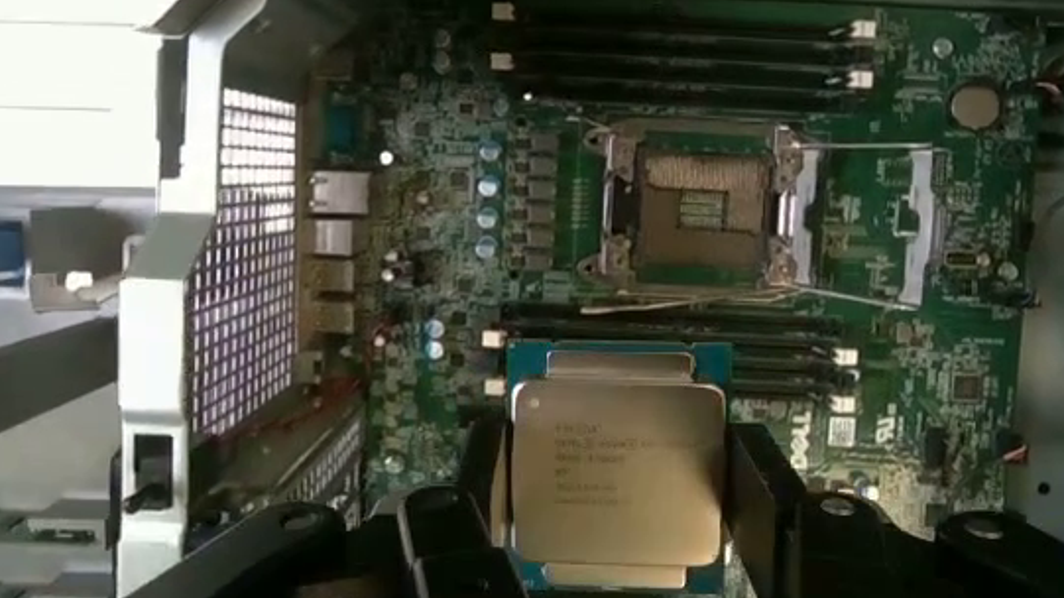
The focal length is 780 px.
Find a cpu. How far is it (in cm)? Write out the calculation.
Location: (616, 482)
Opposite edges: (609, 586), (612, 344)
Apparent size = sqrt((612 - 609)^2 + (586 - 344)^2) = 242 px
Actual size: about 4.3 cm
Depth = focal length * actual size / apparent size = 780 * 4.3 / 242 = 13.9 cm
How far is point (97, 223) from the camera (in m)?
0.361
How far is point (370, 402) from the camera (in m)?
0.348
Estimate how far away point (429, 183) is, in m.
0.343
